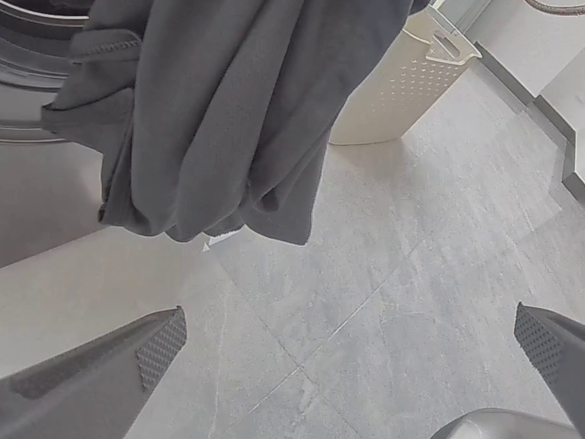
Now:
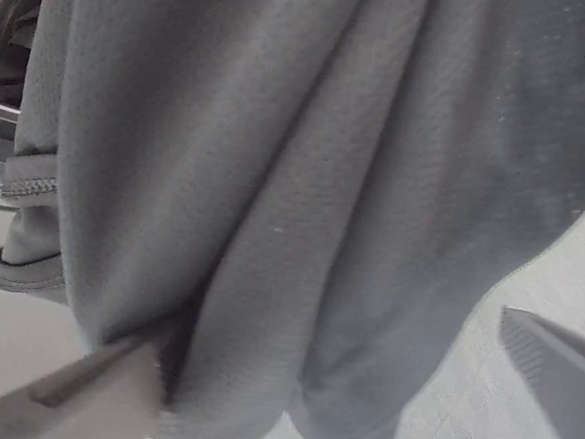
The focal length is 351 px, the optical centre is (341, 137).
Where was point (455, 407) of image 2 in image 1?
[385, 281]
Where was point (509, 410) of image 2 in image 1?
[432, 291]
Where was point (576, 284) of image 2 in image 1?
[514, 199]
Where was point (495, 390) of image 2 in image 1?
[422, 273]
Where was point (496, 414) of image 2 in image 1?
[421, 292]
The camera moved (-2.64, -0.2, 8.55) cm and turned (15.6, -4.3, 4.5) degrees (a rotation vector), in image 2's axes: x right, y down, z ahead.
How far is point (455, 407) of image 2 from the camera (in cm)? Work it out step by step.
Match in image 1: (385, 281)
Lens distortion: too large to triangulate
Depth by eye ≈ 49.1 cm
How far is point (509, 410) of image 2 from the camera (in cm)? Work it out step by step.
Match in image 1: (432, 291)
Lens distortion: too large to triangulate
Depth by eye ≈ 51.4 cm
